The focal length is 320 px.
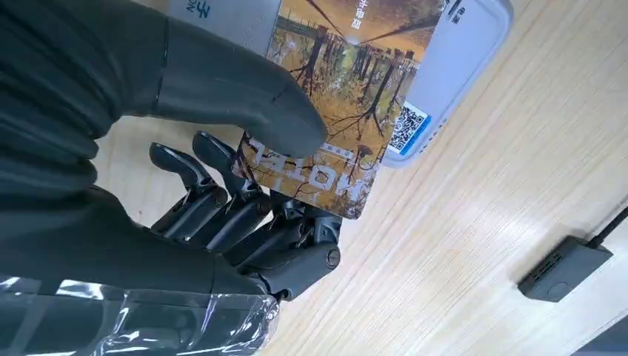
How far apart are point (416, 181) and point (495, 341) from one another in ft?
0.796

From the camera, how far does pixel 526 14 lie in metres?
0.151

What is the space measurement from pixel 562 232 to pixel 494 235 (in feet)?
0.212

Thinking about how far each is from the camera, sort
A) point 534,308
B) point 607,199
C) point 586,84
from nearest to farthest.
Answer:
point 586,84 → point 607,199 → point 534,308

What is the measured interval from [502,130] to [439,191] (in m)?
0.050

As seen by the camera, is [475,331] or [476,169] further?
[475,331]

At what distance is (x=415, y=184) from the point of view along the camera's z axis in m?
0.196

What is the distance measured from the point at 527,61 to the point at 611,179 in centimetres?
12.9

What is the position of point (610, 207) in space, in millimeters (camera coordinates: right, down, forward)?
(225, 20, 241)

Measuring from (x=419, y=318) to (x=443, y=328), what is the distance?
3.6cm

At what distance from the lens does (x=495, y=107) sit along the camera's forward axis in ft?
0.579

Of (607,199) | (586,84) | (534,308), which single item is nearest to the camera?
(586,84)

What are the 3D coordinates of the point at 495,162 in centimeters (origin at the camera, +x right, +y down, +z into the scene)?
(11.1, -1.1, 19.6)

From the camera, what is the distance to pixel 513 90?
17.3 centimetres

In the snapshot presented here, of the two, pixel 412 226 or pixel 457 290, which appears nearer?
pixel 412 226

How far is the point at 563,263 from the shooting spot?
26.7 centimetres

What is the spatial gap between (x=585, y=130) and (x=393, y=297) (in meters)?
0.171

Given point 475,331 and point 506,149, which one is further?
point 475,331

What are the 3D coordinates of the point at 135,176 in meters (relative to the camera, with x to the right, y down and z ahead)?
(-0.101, -0.002, 0.181)

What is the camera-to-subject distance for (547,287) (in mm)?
281

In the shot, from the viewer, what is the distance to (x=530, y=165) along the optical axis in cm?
20.3

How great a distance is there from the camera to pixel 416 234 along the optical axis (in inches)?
8.62

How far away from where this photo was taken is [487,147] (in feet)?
0.623
